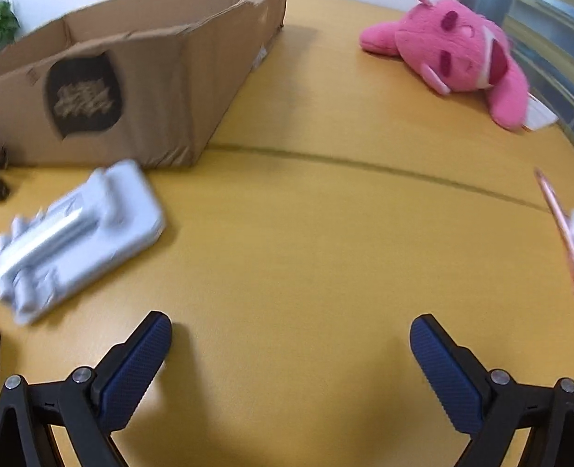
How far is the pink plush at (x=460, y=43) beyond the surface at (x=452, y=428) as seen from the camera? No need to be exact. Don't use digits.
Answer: Eleven centimetres.
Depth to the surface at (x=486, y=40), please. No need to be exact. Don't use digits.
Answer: Twenty centimetres.
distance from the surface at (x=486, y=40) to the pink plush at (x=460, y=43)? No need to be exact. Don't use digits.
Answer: Four centimetres.
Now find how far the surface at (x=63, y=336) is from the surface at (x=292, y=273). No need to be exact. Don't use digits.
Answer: Thirteen centimetres.
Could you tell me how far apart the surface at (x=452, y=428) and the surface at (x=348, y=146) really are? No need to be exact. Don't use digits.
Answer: Nineteen centimetres.
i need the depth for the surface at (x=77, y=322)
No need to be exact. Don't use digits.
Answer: Eleven centimetres.
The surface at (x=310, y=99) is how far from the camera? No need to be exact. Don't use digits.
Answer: Twenty-three centimetres.
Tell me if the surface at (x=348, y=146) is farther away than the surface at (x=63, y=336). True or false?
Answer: True.
